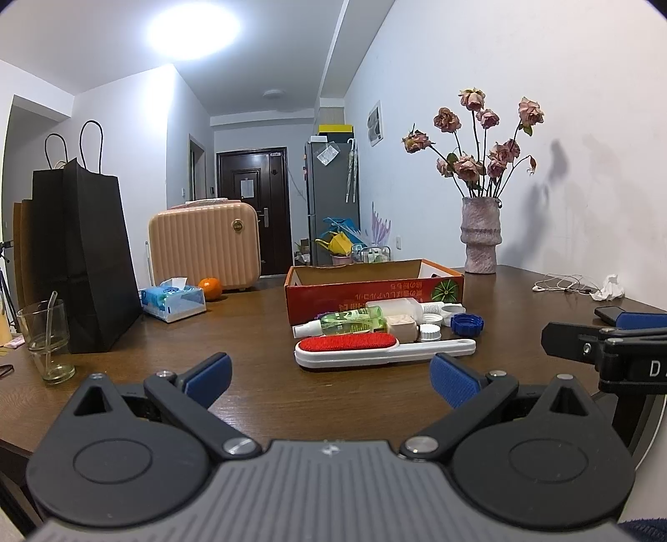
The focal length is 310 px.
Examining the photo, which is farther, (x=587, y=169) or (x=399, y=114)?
(x=399, y=114)

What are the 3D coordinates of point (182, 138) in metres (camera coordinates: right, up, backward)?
(-1.694, 1.594, -2.981)

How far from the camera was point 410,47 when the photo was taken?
151.5 cm

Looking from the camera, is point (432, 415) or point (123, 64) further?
point (123, 64)

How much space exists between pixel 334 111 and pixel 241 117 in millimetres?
1610

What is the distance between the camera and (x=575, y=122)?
590 millimetres

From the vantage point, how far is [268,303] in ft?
2.25

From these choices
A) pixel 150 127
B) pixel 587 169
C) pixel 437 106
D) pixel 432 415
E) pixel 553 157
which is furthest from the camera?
pixel 150 127

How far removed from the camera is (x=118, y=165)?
2413mm

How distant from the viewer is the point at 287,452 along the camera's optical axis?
57mm

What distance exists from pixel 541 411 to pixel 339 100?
4250 mm

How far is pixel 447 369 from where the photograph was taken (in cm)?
11.9

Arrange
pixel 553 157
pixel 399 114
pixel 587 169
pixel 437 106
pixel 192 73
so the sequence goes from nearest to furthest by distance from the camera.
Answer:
pixel 587 169, pixel 553 157, pixel 437 106, pixel 399 114, pixel 192 73

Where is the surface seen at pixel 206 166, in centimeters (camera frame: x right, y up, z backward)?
(-187.0, 167.1, -416.0)

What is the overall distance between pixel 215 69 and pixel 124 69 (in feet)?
3.40

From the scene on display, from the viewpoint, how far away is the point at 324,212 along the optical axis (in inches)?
130.95

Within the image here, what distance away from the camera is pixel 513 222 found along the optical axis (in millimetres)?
975

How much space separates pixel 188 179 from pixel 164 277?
3118 mm

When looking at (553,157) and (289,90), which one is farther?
(289,90)

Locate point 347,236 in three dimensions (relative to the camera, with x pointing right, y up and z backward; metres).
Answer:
(0.151, 0.414, -3.005)

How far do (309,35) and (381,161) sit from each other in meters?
1.45

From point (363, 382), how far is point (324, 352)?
0.195ft

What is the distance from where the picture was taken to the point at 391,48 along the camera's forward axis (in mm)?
1812
